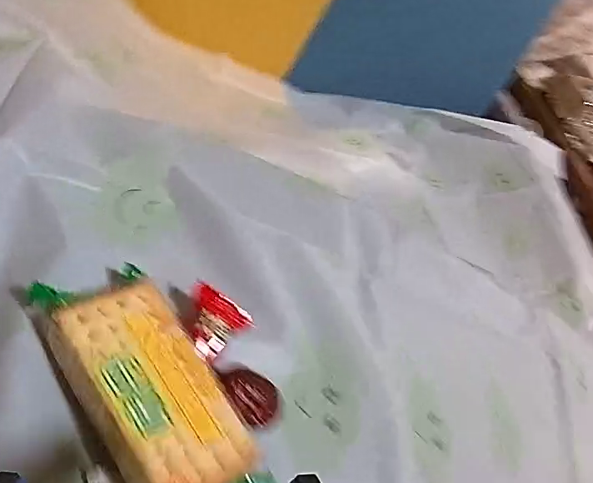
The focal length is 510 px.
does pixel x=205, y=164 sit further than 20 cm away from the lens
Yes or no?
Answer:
yes
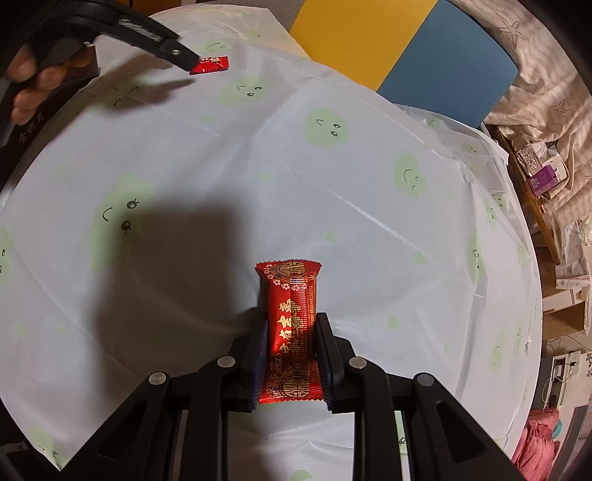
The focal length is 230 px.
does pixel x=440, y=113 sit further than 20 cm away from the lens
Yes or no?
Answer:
yes
